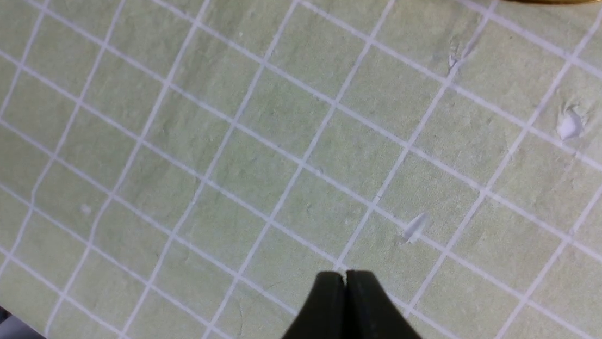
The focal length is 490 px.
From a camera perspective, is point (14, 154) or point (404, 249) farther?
point (14, 154)

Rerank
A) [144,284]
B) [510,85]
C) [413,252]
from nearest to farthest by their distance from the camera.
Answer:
[510,85] < [413,252] < [144,284]

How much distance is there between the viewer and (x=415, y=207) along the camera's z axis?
10.82 inches

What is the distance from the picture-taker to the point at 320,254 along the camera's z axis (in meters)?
0.292

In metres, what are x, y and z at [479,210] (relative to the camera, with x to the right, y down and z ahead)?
(0.098, 0.023, 0.266)

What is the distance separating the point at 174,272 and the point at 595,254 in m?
0.244

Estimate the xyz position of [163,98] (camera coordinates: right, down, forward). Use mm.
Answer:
(-84, -43, 308)

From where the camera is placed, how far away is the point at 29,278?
1.132 ft

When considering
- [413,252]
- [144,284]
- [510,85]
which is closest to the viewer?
[510,85]

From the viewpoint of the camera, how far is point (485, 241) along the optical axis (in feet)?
0.875

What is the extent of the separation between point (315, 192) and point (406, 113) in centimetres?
6.9

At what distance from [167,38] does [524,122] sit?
21.0cm

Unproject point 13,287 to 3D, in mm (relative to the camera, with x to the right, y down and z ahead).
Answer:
(-196, 81, 349)

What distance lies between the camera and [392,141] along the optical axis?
0.275 meters

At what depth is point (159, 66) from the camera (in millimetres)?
306

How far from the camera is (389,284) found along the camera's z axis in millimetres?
283

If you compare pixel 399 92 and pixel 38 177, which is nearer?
pixel 399 92

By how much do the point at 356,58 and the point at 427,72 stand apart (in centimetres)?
4.0

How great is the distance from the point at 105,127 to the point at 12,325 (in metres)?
0.167

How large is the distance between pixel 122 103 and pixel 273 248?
130 millimetres

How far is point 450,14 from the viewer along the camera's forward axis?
0.261m

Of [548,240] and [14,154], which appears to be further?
[14,154]

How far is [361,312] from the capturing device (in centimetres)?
9.2
